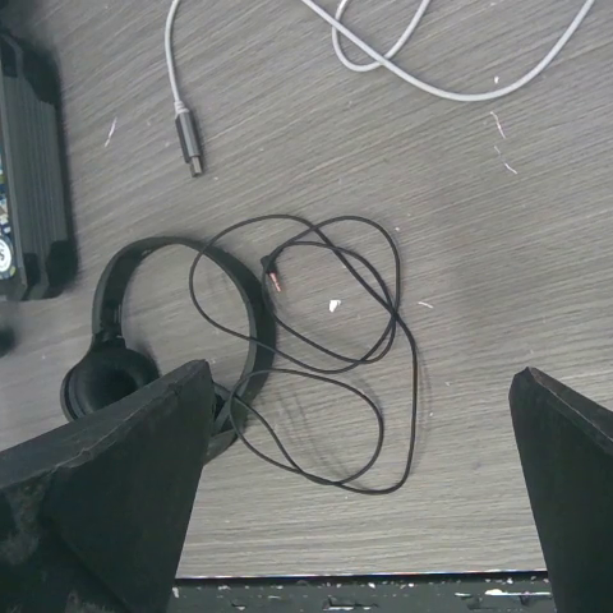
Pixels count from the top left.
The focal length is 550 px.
(1) How much approach distance remains between the fingertips and the black headband at (120,268)? A rough figure will do. Reply in plain English.
Solution: Something like 22 centimeters.
(2) Distance between end-effector fingertips and the black headphones at (113,370)? A rough figure will do. Reply in plain English.
Solution: I estimate 33 centimeters.
(3) Which way must you shift to be aligned with the black headband at (120,268): left or right? Reply in plain English.
Solution: Pretty sure it's left.
